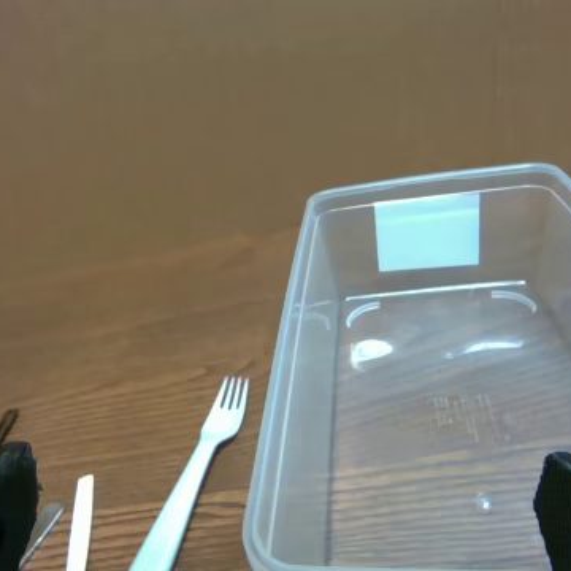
The off-center distance of the white plastic fork seen at x=197, y=467 from the gripper centerline is two inches left.
Along where the gripper points, the separation between its tips and the white plastic fork seen at x=197, y=467 is six inches.
